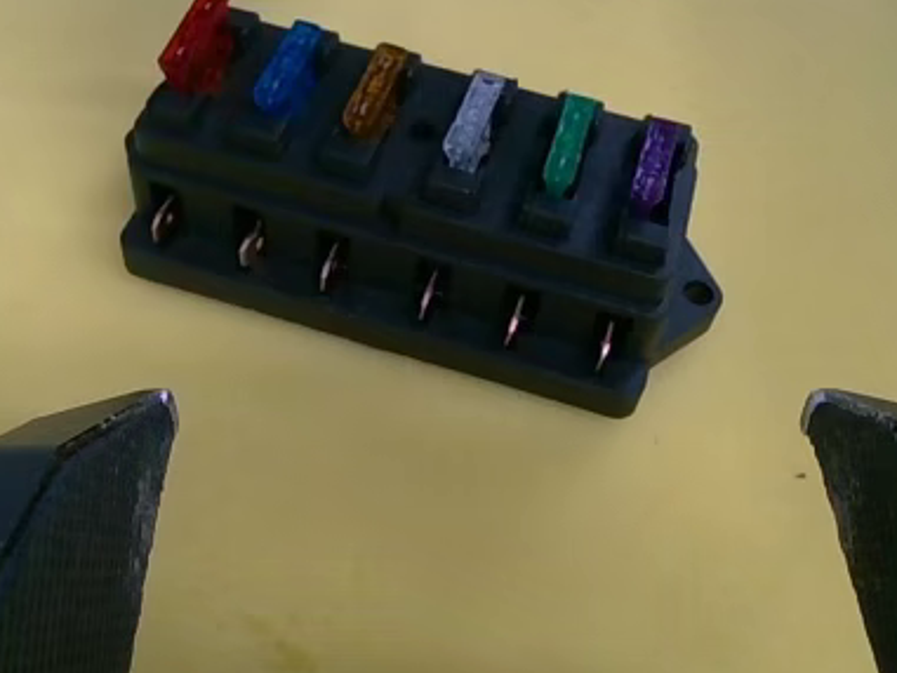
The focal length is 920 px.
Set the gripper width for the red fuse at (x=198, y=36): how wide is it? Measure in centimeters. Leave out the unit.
1.0
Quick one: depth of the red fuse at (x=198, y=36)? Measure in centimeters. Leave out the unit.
16.0
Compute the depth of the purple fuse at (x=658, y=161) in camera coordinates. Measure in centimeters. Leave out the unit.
14.9
